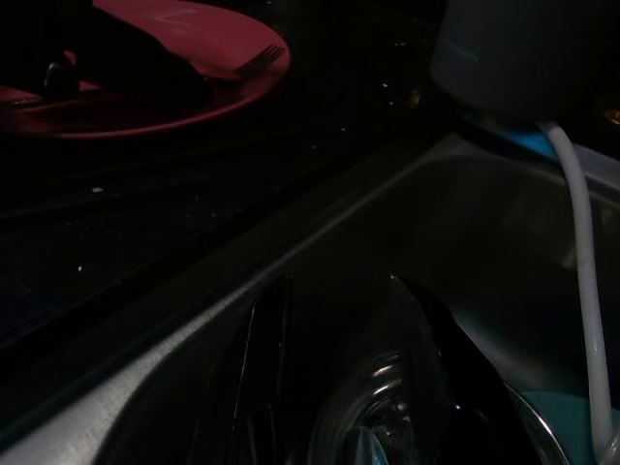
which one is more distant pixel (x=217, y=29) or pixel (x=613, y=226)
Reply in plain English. Pixel (x=217, y=29) lies farther out.
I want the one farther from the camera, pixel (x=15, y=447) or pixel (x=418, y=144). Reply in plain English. The more distant is pixel (x=418, y=144).
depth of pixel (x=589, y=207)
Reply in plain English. Depth: 25.4 centimetres.
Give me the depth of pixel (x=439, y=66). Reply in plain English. It's about 29.9 centimetres away.
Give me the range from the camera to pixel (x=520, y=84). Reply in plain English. Maybe 26.3 centimetres.
